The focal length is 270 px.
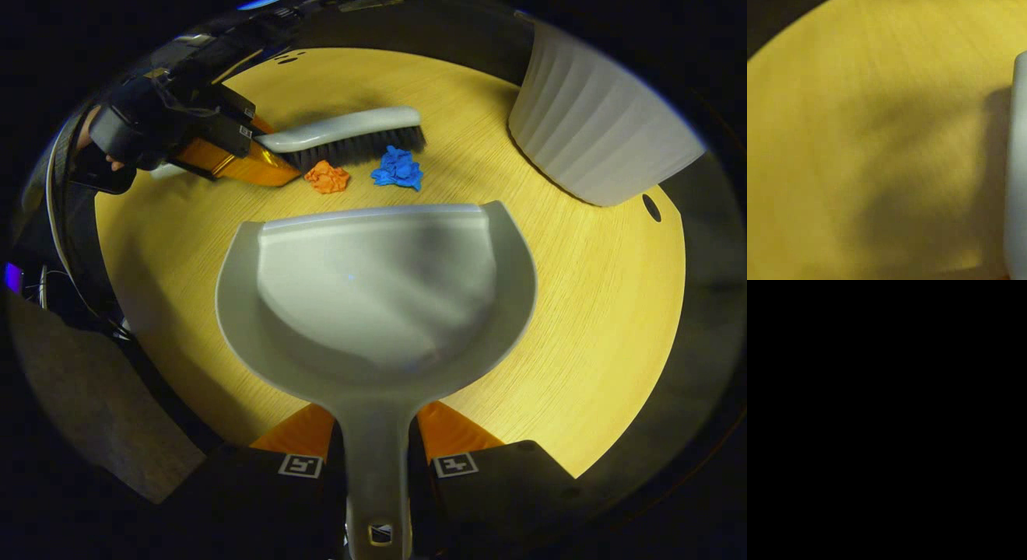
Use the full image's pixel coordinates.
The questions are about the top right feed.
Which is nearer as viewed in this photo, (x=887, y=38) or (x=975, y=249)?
(x=975, y=249)

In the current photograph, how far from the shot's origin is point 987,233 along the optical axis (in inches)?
6.27

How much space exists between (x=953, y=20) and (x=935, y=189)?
0.594ft

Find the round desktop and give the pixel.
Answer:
(841, 140)

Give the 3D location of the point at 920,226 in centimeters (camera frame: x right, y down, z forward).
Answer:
(2.0, 6.9, 18.4)

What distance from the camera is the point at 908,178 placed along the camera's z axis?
0.199 metres

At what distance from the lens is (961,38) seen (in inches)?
8.90

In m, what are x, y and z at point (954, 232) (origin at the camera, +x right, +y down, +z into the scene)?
(0.042, 0.071, 0.171)

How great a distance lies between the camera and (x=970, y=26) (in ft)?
0.751

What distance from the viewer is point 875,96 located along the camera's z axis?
0.242 metres

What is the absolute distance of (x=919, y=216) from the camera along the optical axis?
7.35 inches

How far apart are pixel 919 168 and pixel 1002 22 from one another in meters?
0.167

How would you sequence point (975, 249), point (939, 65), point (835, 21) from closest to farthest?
1. point (975, 249)
2. point (939, 65)
3. point (835, 21)

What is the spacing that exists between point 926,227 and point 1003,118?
10.4 cm

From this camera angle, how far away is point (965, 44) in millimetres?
221

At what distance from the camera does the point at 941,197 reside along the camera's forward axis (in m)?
0.182

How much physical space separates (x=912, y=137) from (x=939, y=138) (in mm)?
23
